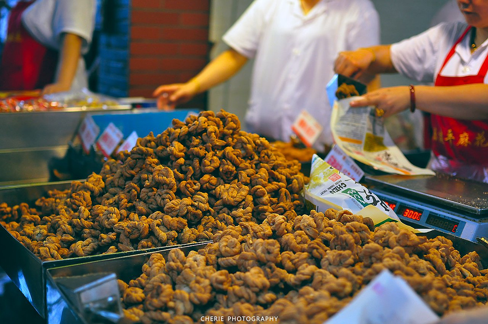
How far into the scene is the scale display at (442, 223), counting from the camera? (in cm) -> 127.3 centimetres
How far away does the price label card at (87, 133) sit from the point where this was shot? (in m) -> 1.694 metres
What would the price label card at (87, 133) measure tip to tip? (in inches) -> 3.6 inches
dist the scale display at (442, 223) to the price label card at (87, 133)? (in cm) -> 86.6 centimetres
